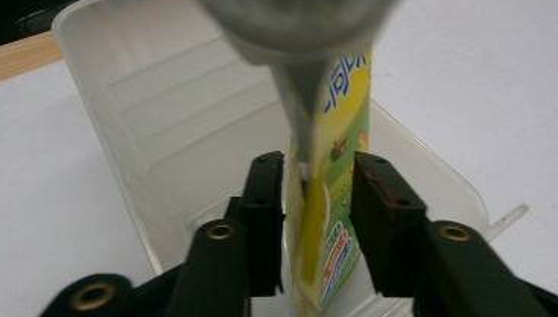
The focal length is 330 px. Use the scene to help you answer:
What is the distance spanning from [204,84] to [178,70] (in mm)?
22

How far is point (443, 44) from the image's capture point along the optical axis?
0.307 meters

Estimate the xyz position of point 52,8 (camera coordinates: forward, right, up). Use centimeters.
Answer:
(158.9, -107.7, 71.3)

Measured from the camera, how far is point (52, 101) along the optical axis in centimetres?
28.5

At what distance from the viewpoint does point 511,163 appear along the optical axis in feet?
0.758

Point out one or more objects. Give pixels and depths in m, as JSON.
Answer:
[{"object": "container", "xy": [152, 131], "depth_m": 0.245}, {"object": "pouch", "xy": [336, 208], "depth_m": 0.132}]

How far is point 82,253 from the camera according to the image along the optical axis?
0.684 feet

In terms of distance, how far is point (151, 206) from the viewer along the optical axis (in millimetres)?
220

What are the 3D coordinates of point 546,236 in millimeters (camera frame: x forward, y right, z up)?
(200, 167, -49)

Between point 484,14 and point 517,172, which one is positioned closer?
point 517,172

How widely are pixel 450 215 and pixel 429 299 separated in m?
0.165

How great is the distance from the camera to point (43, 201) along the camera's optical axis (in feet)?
0.757

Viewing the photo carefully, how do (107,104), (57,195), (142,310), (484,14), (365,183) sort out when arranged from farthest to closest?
(484,14) > (57,195) > (107,104) > (365,183) > (142,310)

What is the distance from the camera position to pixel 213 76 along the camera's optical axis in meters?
0.272

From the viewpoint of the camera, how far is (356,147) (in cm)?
13.1

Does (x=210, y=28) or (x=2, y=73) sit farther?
(x=2, y=73)

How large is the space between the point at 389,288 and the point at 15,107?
33.1cm

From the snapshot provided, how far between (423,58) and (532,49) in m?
0.104
